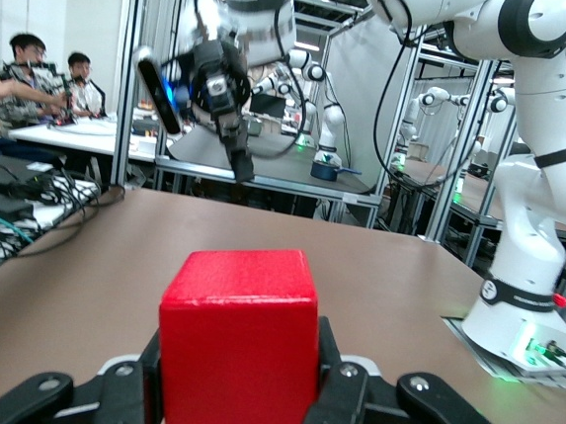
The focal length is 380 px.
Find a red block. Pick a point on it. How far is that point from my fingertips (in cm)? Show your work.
Where the fingertips would meet: at (245, 336), depth: about 16.4 cm
Red block: at (239, 332), depth: about 11.8 cm
Ahead = object depth - fingertip depth = 11.8 - 16.4 = -4.6 cm
Right of the fingertips: about 0.1 cm
Down from the fingertips: about -1.9 cm
Straight-line distance = sqrt(ahead^2 + right^2 + down^2) = sqrt((-4.6)^2 + 0.1^2 + (-1.9)^2) = 5.0 cm
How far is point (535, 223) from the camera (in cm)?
77.6
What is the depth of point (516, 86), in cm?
68.7
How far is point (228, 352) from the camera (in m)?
0.118
